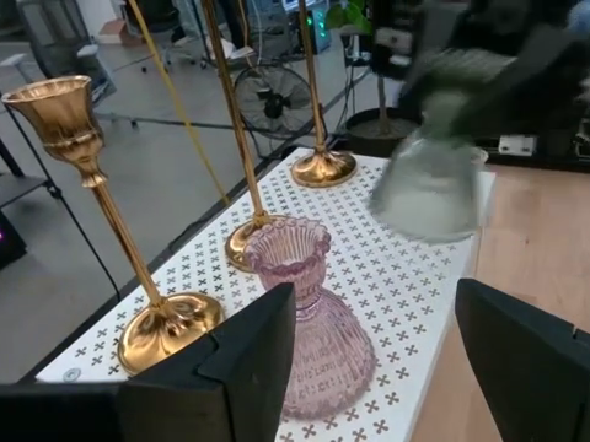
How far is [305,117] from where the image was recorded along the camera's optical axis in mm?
2608

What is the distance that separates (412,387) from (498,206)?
408 millimetres

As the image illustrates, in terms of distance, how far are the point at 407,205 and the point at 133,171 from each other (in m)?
2.908

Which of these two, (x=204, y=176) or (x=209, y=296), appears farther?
(x=204, y=176)

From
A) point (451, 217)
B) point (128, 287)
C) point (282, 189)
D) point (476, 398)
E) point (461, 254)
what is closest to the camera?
point (451, 217)

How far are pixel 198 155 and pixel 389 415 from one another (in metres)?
2.880

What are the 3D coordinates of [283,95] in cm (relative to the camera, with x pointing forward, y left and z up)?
(251.5, 6.6, 78.7)

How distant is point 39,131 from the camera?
0.172 m

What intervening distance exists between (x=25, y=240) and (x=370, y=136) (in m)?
2.384

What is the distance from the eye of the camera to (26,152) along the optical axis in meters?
3.121

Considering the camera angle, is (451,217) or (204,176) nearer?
(451,217)

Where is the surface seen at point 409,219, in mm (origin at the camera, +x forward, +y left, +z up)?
(217, -64, 1)

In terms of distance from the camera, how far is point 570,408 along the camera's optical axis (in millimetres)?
57

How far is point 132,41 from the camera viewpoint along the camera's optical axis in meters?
5.837

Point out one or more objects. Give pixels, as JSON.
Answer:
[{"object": "pink glass holder", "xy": [302, 322]}]

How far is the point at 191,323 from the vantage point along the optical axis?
0.252m

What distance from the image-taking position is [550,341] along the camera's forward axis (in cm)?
6.3

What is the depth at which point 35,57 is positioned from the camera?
3.493 meters
